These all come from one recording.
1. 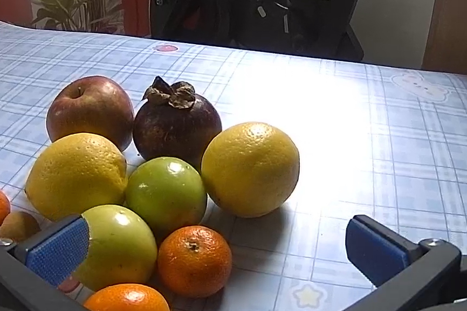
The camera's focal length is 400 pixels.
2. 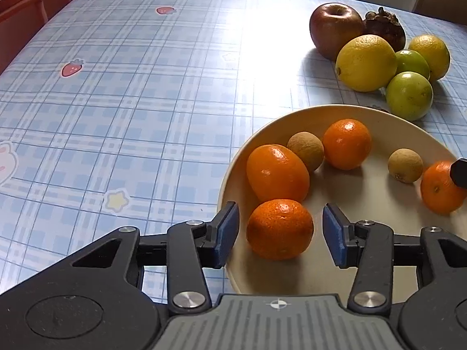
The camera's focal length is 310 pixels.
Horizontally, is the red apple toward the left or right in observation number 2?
Right.
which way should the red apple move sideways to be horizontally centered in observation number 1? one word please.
Right.
